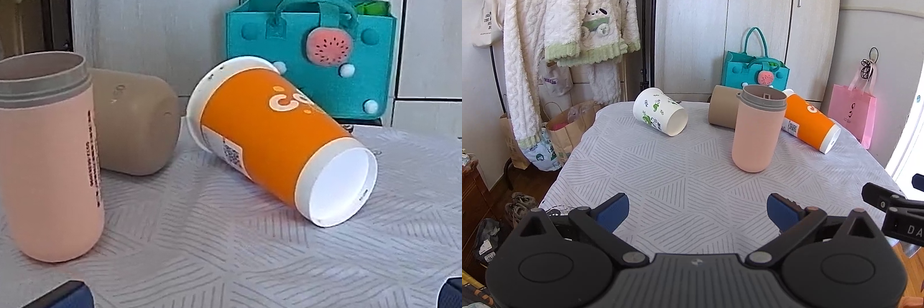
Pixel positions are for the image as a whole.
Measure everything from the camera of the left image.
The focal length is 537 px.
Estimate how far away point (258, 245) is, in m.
0.326
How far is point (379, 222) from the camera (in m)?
0.363
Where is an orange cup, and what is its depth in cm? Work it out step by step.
Location: (283, 138)
Endpoints: (254, 183), (311, 101)
Apparent size = √((311 − 254)² + (183 − 101)²) = 100 px
True size ≈ 6.9 cm
Depth = focal length × true size ÷ apparent size = 537 × 6.9 ÷ 100 = 37.1 cm
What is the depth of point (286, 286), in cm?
29.2
